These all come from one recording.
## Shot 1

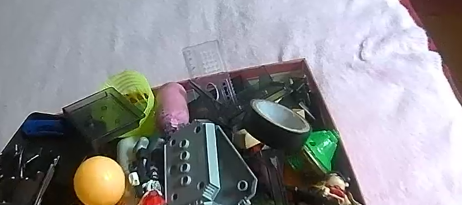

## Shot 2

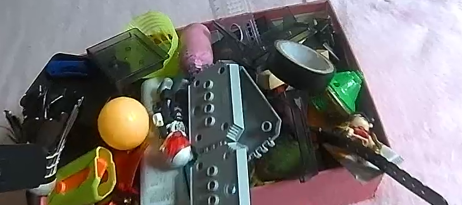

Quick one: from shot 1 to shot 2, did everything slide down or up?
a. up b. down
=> a.
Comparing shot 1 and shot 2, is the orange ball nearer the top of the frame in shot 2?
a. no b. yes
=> b.
